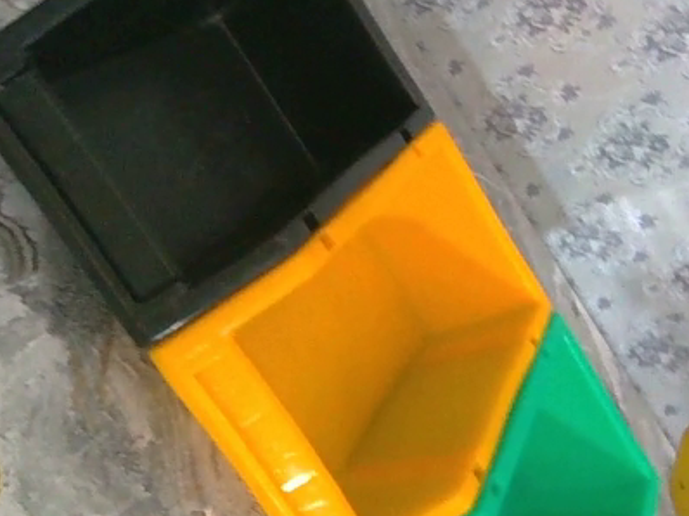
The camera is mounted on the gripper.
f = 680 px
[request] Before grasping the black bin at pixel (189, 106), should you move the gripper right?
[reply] No.
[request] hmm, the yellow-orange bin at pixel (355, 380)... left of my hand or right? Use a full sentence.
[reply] Horizontally, the yellow-orange bin at pixel (355, 380) is offset from the gripper to the right.
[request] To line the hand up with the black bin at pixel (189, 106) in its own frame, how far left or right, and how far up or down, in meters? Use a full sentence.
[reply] In the tool frame, pointing the fingers straight at the black bin at pixel (189, 106) calls for a shift of 0.072 m left and 0.030 m down.
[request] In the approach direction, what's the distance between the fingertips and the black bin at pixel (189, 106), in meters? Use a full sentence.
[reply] The black bin at pixel (189, 106) lies ahead of the gripper tips, along the gripper axis, by 0.260 m.
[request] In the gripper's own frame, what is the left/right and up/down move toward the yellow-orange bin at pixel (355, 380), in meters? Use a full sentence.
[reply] In the tool frame, pointing the fingers straight at the yellow-orange bin at pixel (355, 380) calls for a shift of 0.013 m right and 0.160 m down.
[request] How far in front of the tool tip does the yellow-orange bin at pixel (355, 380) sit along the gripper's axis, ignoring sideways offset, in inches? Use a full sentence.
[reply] Along the gripper's pointing direction, the yellow-orange bin at pixel (355, 380) lies ahead of the fingertips by 8.3 in.
